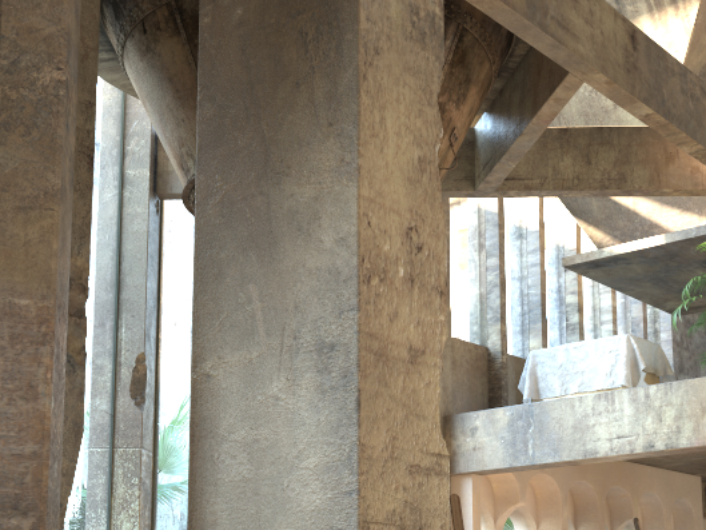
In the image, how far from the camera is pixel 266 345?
5.42 metres

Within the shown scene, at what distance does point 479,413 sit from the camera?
1350cm

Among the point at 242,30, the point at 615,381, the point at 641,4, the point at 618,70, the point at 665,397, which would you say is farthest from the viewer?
the point at 641,4

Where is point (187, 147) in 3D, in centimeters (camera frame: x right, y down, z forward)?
(-122, -85, 915)

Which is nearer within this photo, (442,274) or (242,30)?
(442,274)

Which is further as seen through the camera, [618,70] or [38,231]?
[618,70]

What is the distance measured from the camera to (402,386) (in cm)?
519

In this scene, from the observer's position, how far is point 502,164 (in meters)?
10.8

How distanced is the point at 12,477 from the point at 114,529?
215 inches

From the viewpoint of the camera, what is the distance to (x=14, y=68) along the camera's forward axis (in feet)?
19.7

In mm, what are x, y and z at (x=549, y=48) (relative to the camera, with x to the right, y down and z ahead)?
(1437, -1564, 8746)

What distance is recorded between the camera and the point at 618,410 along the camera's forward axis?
12257mm

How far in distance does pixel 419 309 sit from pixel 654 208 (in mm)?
10101

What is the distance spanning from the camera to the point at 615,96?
946cm

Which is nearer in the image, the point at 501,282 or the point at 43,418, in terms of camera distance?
the point at 43,418

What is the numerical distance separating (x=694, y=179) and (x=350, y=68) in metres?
6.76

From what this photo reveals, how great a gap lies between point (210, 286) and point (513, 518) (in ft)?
154

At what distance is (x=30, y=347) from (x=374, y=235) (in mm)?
1692

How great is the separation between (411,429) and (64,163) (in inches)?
85.2

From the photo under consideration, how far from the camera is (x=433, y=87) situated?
582 cm

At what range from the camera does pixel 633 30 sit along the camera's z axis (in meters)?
9.67

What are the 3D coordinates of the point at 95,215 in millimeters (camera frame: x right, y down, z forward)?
(-9668, -1749, 46345)

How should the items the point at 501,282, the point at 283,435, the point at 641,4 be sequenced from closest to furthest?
the point at 283,435
the point at 641,4
the point at 501,282
